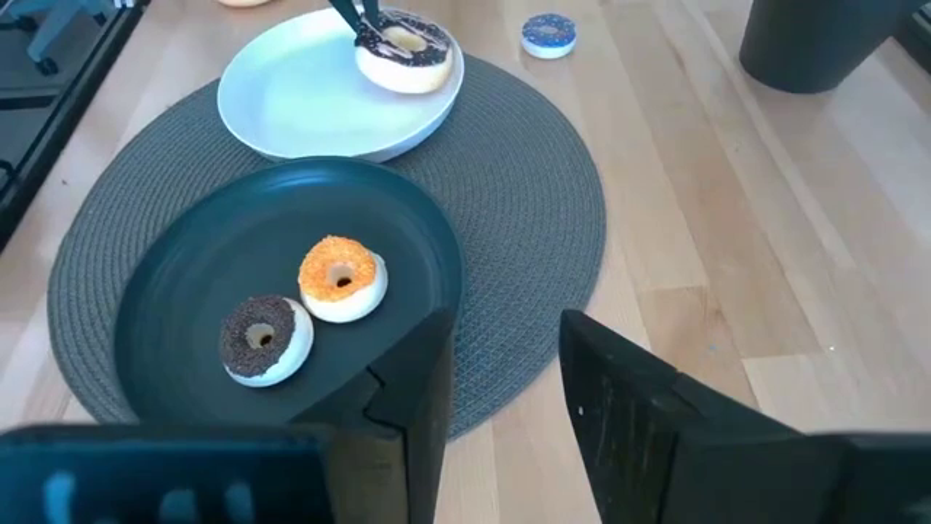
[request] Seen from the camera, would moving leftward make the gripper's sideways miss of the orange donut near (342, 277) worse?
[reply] no
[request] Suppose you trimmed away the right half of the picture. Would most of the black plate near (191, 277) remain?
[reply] yes
